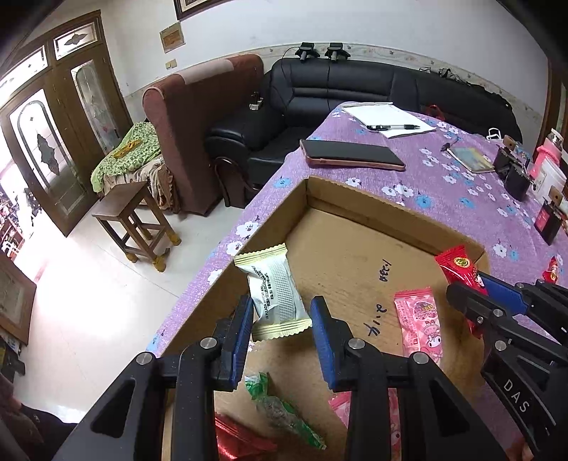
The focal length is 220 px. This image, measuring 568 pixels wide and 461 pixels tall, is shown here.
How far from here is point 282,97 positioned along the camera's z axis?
1.21 m

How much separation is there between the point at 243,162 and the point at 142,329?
1084 mm

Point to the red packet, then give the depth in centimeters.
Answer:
(458, 266), 11.6 centimeters

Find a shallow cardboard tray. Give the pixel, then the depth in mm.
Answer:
[359, 207], 201 mm

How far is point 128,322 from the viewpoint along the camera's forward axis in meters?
0.98

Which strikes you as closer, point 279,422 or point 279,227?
point 279,422

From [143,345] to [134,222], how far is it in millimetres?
800

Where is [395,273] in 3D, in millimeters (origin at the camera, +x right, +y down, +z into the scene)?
(103, 26, 176)

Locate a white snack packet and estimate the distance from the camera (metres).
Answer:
[275, 291], 0.116 metres

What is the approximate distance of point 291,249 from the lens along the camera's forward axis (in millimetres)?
201

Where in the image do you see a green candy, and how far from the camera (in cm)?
[280,408], 10.5 cm

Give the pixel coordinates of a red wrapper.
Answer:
(238, 443)

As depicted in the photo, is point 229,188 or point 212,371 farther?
point 229,188

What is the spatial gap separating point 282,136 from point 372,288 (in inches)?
47.76

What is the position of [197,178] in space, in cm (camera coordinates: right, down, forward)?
(-49.7, -39.6, 119.6)

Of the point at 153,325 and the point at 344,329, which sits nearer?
the point at 344,329

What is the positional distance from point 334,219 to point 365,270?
0.07 m

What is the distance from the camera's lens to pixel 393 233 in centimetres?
19.7

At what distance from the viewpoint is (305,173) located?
10.91 inches

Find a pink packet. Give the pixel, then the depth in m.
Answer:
[421,323], 0.130 m

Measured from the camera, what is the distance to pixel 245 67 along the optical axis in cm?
111.8

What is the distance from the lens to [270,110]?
121.9 cm

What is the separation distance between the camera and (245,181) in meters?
1.22
